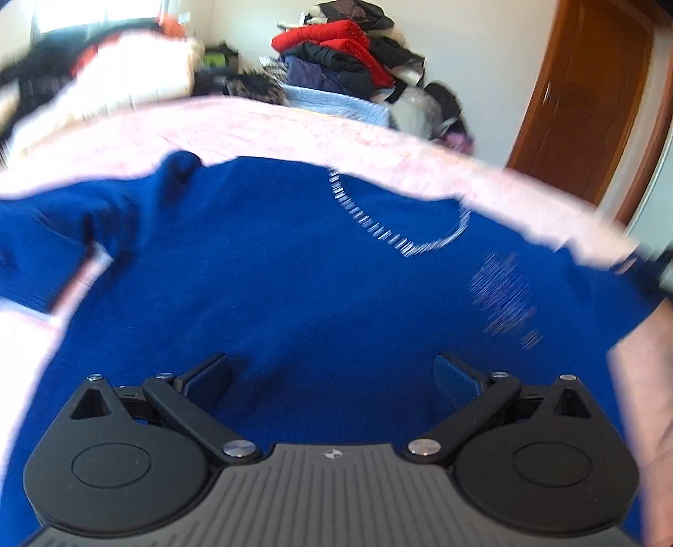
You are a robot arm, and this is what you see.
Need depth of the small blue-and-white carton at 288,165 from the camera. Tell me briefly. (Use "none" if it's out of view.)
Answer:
none
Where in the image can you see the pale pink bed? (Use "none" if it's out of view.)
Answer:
269,126
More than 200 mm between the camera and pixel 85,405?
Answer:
no
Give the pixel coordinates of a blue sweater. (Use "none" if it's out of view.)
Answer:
269,286
